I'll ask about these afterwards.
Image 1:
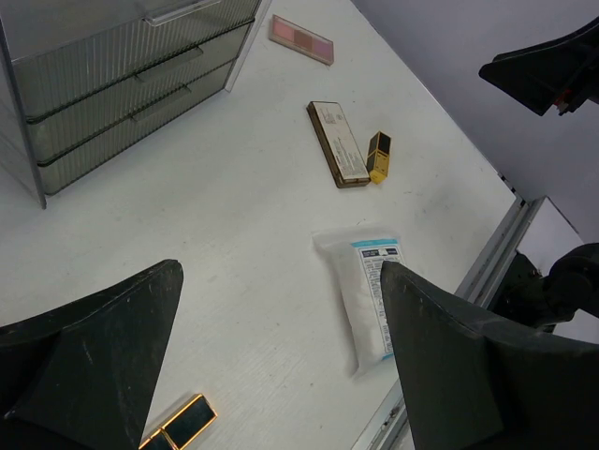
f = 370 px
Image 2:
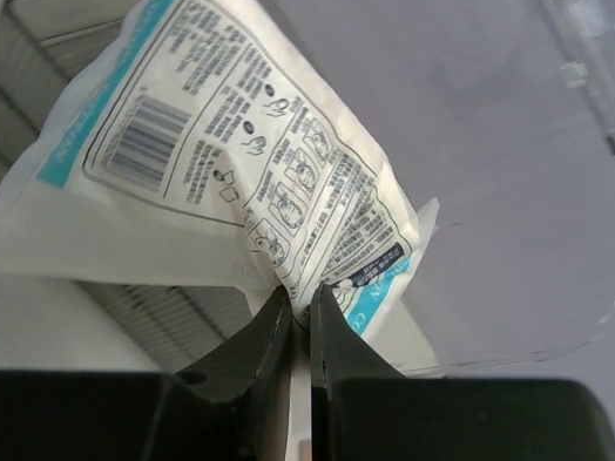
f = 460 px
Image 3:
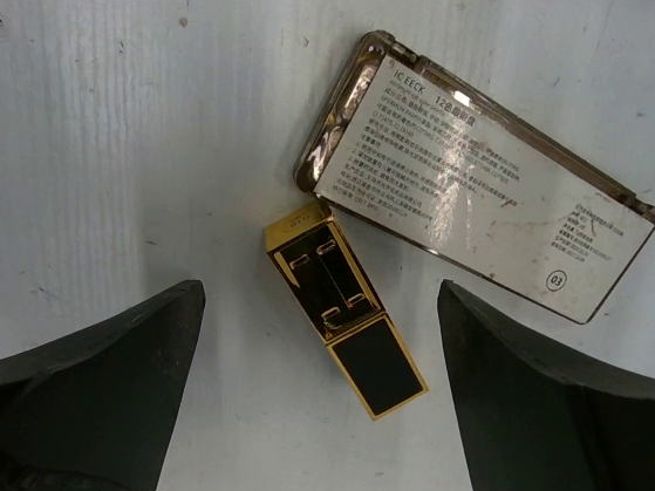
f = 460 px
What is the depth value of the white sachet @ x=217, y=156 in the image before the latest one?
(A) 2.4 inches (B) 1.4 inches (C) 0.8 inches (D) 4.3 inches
D
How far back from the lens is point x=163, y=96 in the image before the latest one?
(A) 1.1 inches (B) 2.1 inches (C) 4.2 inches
C
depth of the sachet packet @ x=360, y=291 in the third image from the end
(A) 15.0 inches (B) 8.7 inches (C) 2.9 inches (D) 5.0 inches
A
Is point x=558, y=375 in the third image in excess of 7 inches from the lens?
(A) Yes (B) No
B
